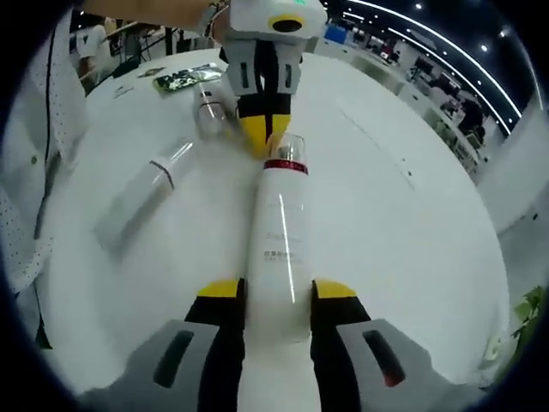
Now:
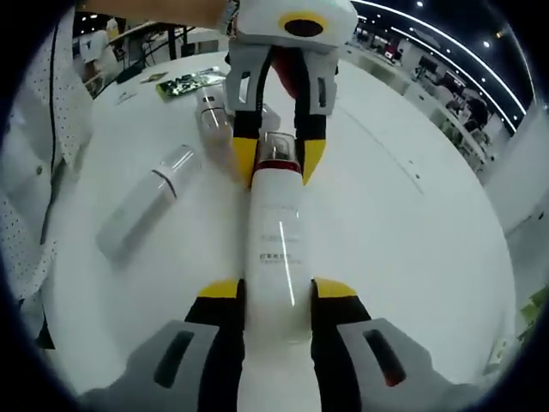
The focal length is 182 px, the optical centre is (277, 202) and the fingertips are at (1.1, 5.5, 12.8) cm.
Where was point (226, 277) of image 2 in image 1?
[225, 274]
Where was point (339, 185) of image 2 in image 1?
[332, 181]
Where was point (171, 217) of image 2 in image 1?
[169, 208]
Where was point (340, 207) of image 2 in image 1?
[333, 201]
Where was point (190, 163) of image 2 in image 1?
[188, 155]
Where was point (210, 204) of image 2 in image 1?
[208, 195]
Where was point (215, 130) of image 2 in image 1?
[213, 124]
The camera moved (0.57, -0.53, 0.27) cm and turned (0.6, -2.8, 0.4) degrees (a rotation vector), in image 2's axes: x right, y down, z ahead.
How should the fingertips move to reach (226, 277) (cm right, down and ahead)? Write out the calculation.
Match in image 1: (225, 274)
Lens distortion: small
Without the rotation = (225, 274) rotated by (-0.6, 2.8, -0.4) degrees = (235, 276)
Parallax in x = 235 - 226 = 9 px, too small to triangulate
Depth: about 12.6 cm
Right of the camera: about -3.9 cm
Down from the camera: about 5.7 cm
From the fingertips = (right, down, depth) - fingertips = (-3.9, 5.7, 12.6) - (1.1, 5.5, 12.8) = (-5.0, 0.2, -0.2) cm
Would closing now pinch that exact spot? no
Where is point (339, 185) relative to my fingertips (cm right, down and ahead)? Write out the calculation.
Match in image 1: (332, 181)
Lens distortion: small
Without the rotation = (332, 181) rotated by (-0.6, 2.8, -0.4) degrees = (342, 182)
Parallax in x = 342 - 339 = 3 px, too small to triangulate
Depth: about 19.4 cm
Right of the camera: about 6.9 cm
Down from the camera: about -1.8 cm
From the fingertips = (right, down, depth) - fingertips = (6.9, -1.8, 19.4) - (1.1, 5.5, 12.8) = (5.8, -7.3, 6.6) cm
Would closing now pinch that exact spot? no
